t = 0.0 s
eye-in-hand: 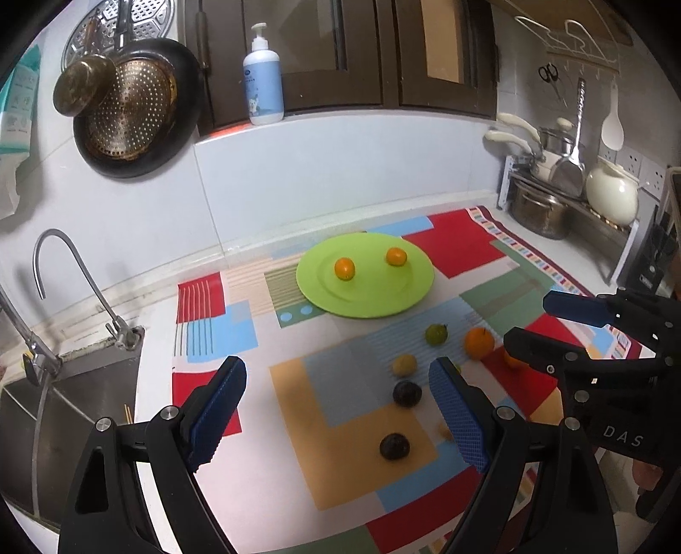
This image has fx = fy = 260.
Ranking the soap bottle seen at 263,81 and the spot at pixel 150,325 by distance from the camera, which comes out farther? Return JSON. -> {"answer": "spot at pixel 150,325"}
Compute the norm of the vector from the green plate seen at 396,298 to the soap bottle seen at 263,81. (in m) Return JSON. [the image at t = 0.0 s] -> {"answer_m": 0.393}
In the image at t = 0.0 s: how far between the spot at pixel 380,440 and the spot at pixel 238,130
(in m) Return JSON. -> {"answer_m": 0.462}
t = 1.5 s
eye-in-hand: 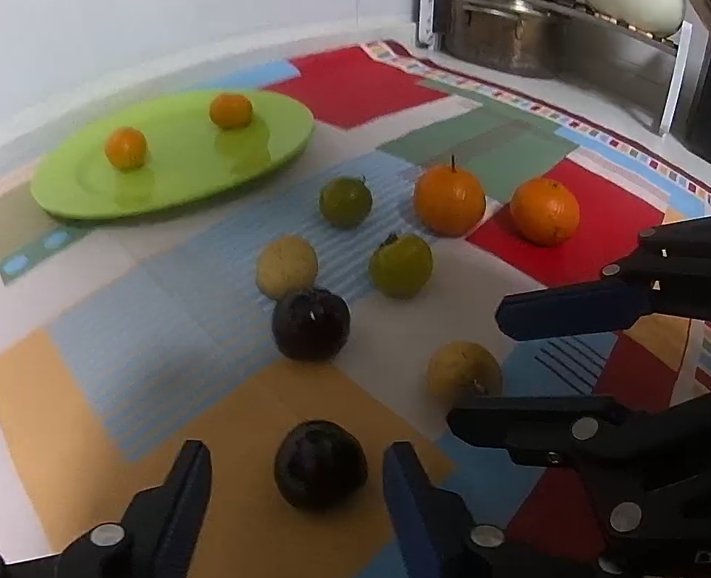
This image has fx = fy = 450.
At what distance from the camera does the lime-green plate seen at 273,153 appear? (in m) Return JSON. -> {"answer_m": 0.281}
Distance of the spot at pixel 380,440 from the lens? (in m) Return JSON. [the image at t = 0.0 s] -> {"answer_m": 0.226}
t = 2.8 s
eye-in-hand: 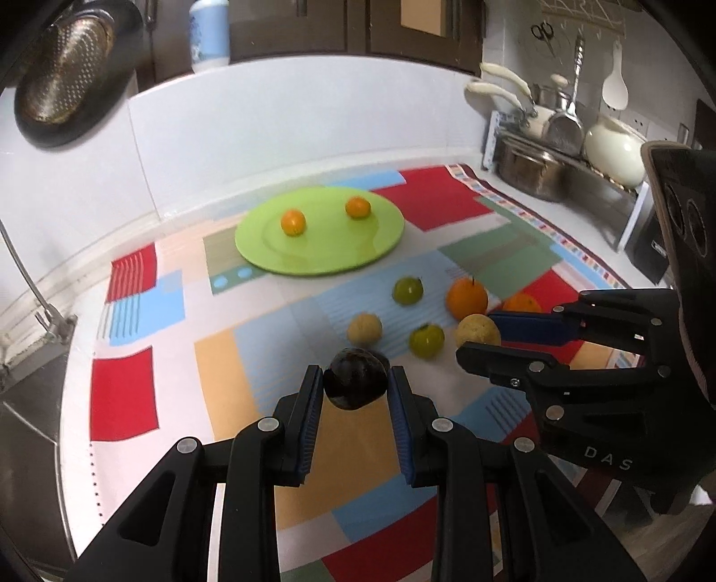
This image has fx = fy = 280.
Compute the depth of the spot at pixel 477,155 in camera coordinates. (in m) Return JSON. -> {"answer_m": 0.561}
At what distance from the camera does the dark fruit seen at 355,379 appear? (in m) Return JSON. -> {"answer_m": 0.113}
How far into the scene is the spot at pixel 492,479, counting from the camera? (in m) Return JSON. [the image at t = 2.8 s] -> {"answer_m": 0.061}
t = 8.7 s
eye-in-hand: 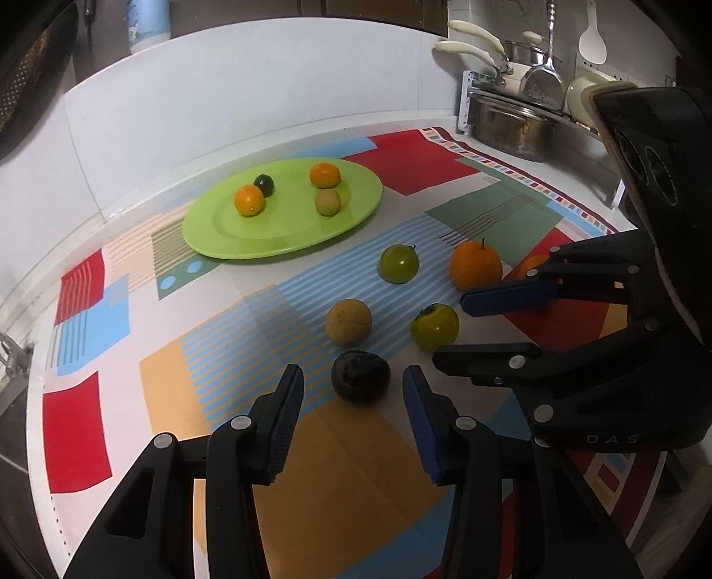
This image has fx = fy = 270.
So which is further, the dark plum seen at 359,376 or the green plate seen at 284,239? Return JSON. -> {"answer": "green plate"}
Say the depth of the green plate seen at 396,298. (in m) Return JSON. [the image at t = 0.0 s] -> {"answer_m": 0.367}
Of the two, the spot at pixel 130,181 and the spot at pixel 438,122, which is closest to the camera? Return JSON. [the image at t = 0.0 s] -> {"answer": "spot at pixel 130,181"}
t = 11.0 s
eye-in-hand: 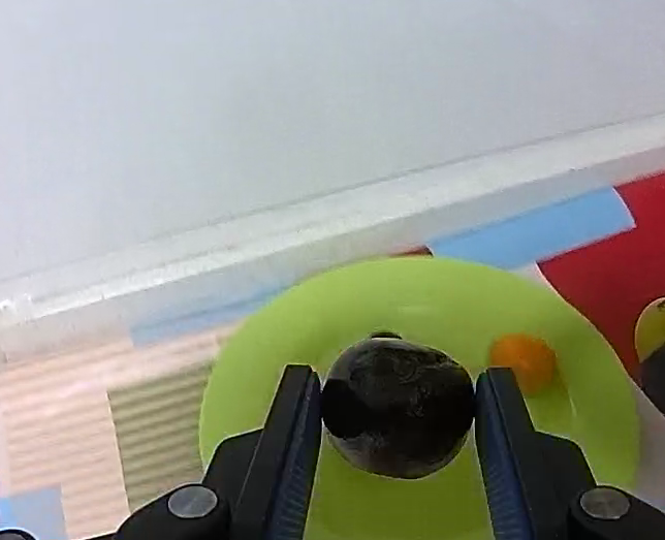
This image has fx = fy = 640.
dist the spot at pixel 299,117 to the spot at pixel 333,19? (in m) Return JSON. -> {"answer_m": 0.057}
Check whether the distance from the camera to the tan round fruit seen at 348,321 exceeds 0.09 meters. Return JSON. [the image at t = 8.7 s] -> {"answer": true}
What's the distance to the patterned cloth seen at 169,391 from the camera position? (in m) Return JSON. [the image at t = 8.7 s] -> {"answer_m": 0.143}
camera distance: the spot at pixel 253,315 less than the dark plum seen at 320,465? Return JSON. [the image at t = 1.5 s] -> {"answer": false}
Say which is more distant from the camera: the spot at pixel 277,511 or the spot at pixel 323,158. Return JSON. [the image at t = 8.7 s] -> {"answer": "spot at pixel 323,158"}
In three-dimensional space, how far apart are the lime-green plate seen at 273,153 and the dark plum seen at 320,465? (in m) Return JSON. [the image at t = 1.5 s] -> {"answer_m": 0.219}
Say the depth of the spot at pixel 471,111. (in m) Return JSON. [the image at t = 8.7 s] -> {"answer_m": 0.467}
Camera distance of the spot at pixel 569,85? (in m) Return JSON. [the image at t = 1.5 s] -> {"answer_m": 0.584}
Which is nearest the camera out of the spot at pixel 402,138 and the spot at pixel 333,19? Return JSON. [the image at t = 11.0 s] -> {"answer": "spot at pixel 333,19"}
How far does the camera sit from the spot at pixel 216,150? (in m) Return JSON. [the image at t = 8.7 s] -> {"answer_m": 0.299}
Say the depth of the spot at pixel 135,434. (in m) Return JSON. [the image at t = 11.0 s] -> {"answer_m": 0.323}
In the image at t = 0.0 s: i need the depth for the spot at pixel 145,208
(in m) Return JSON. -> {"answer_m": 0.331}
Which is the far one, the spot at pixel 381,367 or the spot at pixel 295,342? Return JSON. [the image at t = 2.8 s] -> {"answer": "spot at pixel 295,342"}
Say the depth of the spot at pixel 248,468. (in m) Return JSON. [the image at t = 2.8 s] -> {"answer_m": 0.059}
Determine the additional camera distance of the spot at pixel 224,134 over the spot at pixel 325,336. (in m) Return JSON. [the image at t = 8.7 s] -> {"answer_m": 0.120}
